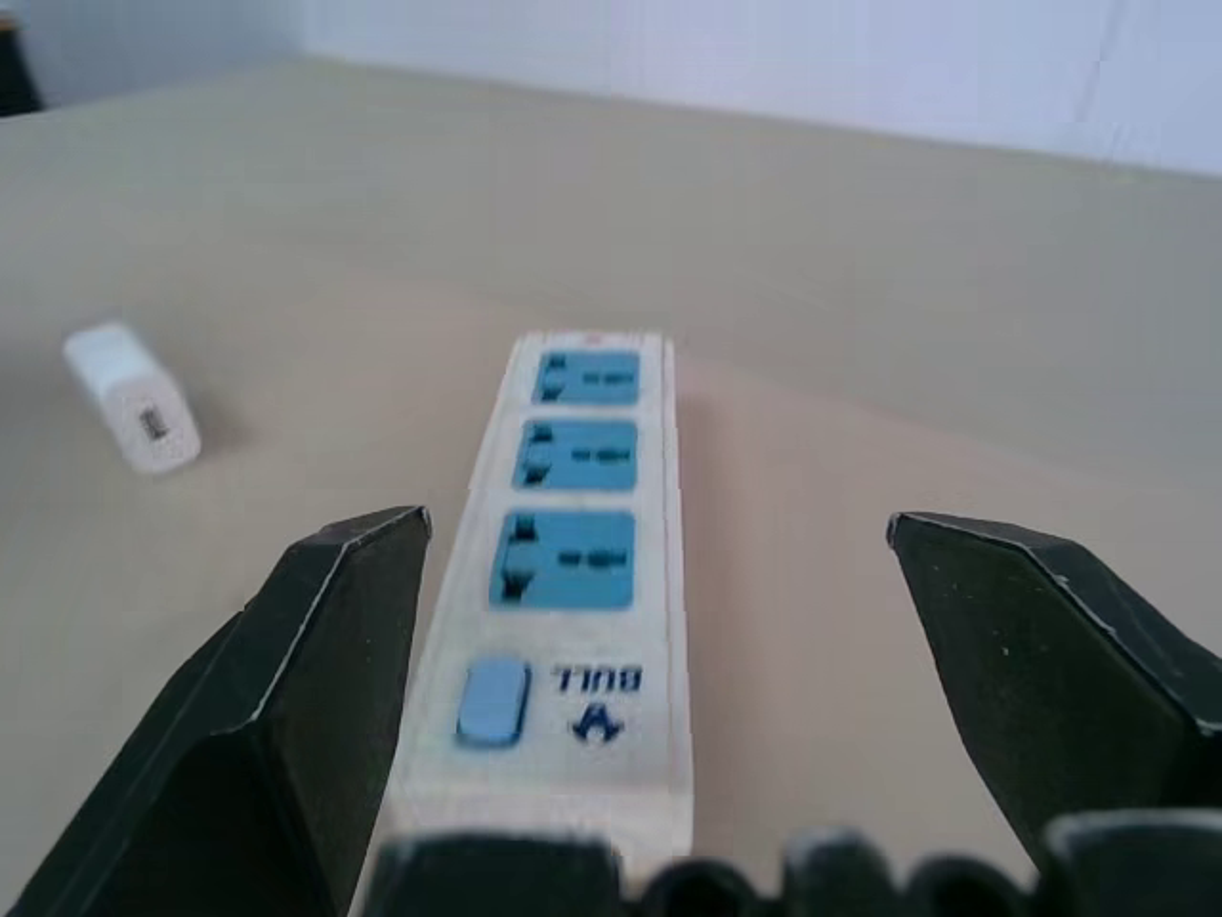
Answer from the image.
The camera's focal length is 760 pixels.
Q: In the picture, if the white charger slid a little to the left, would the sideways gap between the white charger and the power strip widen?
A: yes
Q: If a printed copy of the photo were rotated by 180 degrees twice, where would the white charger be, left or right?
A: left
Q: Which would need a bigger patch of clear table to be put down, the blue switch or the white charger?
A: the white charger
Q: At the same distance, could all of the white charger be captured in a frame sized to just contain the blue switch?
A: no
